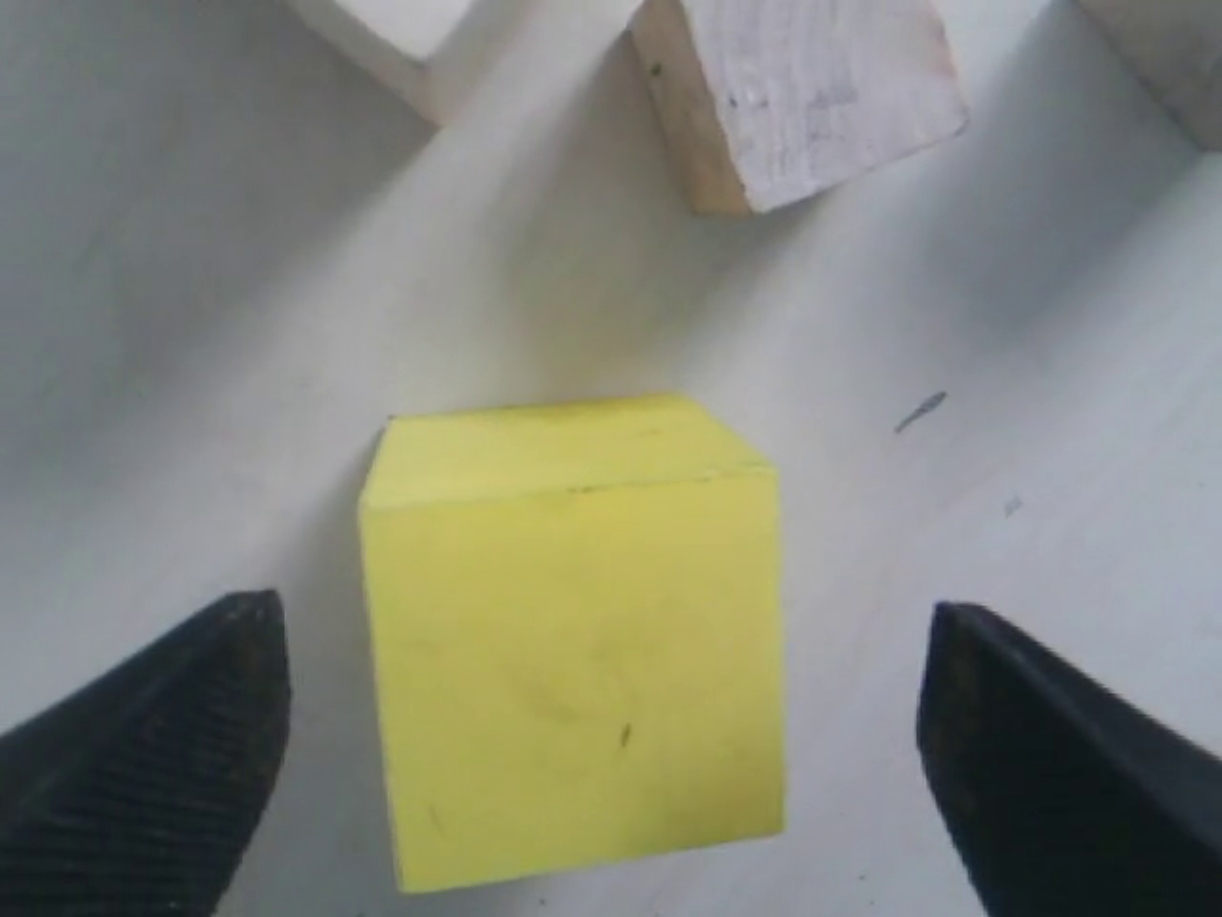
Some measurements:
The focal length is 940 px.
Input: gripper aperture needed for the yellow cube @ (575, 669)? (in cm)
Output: 5.7
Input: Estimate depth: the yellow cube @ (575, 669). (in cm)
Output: 13.2
